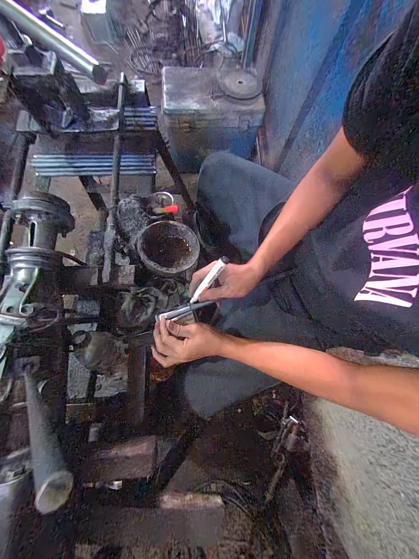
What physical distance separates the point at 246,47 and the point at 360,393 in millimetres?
1676

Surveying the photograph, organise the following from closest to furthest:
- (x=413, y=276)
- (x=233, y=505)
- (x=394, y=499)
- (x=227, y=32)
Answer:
(x=413, y=276)
(x=394, y=499)
(x=233, y=505)
(x=227, y=32)

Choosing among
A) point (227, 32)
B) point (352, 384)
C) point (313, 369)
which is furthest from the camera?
point (227, 32)

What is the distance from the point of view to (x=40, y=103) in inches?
15.13

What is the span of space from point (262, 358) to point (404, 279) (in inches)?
9.30

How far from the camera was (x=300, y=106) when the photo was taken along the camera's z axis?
0.797m

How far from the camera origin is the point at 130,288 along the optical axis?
40.4cm

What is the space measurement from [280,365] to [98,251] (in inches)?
19.65

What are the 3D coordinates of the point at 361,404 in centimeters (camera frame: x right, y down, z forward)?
(22.7, 18.7, 29.3)

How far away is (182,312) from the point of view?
40.0cm

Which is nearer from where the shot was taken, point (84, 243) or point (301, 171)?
point (301, 171)

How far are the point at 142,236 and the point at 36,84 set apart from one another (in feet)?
1.047

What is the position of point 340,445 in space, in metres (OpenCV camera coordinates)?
(0.482, 0.613, 0.723)

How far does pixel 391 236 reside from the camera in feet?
0.764

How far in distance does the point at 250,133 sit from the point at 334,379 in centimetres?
118.7

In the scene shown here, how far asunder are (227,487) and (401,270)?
3.771 ft

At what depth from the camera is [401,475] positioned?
1.645 ft

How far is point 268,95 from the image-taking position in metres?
0.970

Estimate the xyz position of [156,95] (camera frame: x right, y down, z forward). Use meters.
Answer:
(-0.387, -1.348, 1.441)

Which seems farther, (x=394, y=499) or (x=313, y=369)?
(x=394, y=499)

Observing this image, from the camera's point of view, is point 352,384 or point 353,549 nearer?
point 352,384

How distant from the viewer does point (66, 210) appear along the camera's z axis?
1.215 feet

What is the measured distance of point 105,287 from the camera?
39.3 centimetres
